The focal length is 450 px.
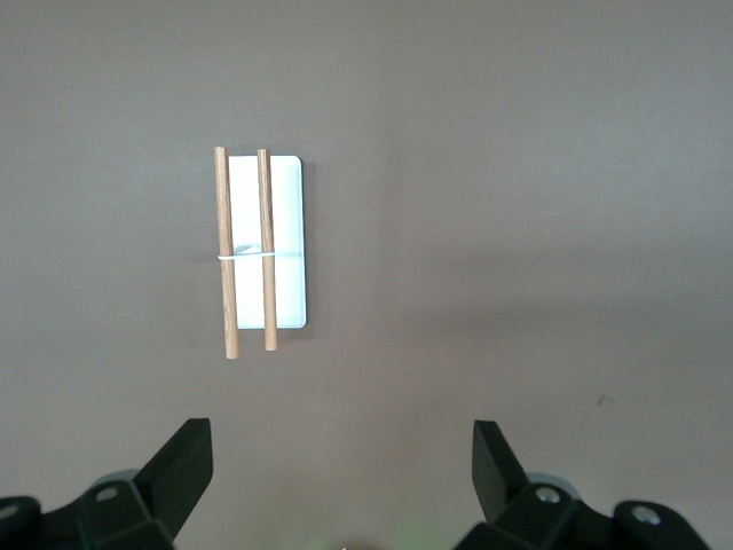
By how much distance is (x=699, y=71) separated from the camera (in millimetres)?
603

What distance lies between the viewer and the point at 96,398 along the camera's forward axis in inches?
26.01

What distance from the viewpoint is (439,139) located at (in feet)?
2.004

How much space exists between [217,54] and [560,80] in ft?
1.526

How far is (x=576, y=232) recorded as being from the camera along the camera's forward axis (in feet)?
2.083

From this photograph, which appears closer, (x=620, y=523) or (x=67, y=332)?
(x=620, y=523)

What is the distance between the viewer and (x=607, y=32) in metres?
0.593

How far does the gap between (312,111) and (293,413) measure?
0.437 metres

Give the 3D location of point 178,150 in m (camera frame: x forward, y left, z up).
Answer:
(0.606, 0.264, 0.177)

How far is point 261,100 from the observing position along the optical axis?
59.8 centimetres

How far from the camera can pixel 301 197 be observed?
0.613 metres

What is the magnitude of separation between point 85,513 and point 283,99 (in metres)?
0.583

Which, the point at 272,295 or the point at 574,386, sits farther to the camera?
the point at 574,386

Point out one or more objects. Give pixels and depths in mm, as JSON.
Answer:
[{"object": "tray", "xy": [288, 242], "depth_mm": 621}]

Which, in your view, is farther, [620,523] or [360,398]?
[360,398]

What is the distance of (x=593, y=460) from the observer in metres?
0.694

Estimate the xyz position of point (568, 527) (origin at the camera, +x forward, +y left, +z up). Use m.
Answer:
(0.096, -0.043, -0.054)

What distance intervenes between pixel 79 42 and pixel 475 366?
27.73 inches
